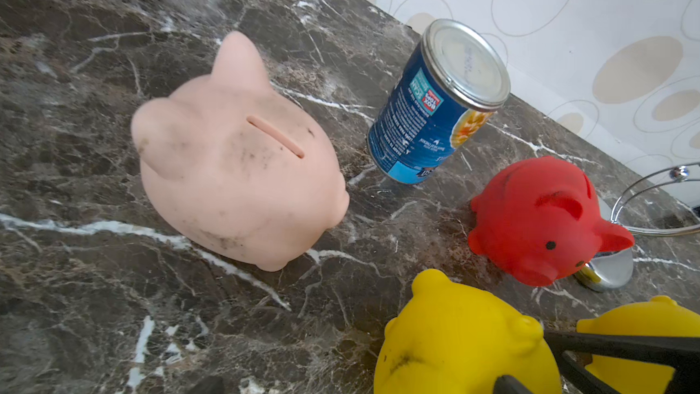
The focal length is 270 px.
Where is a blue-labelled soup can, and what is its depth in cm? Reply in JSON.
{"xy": [450, 91], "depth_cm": 20.3}
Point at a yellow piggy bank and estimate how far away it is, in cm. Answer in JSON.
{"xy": [459, 339], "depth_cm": 14.5}
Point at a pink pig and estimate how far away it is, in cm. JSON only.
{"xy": [244, 183], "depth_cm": 13.3}
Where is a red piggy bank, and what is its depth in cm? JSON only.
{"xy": [540, 232], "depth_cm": 23.2}
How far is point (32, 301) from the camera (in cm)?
16.0
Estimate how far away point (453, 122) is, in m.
0.222
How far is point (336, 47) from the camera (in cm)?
33.5
